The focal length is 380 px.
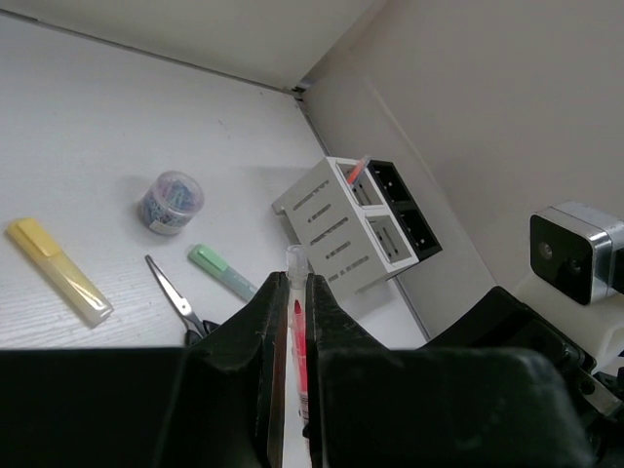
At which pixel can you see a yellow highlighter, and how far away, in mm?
(58, 270), 344 mm

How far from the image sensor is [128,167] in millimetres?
465

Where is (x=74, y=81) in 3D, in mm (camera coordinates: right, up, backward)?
(-301, 198, -473)

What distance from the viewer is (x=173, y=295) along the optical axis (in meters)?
0.419

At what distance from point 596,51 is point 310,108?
57.2 cm

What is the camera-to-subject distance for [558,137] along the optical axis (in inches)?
25.21

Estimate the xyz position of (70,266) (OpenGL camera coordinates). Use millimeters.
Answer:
(-227, -25, -352)

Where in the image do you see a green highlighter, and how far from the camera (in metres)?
(222,270), 0.468 metres

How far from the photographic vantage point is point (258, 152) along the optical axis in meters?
0.667

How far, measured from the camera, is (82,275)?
0.356 m

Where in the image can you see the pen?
[296, 326]

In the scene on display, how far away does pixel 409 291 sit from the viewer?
0.826 metres

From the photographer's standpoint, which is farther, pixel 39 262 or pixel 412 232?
pixel 412 232

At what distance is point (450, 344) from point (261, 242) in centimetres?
39.6

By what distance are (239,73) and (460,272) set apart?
596 millimetres

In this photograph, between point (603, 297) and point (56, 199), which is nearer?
point (603, 297)

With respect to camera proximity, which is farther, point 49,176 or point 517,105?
point 517,105

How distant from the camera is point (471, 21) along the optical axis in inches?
27.25

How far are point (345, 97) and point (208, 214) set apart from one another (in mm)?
527

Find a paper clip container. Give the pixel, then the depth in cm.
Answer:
(171, 202), 42.7 cm

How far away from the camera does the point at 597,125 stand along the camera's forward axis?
0.604m
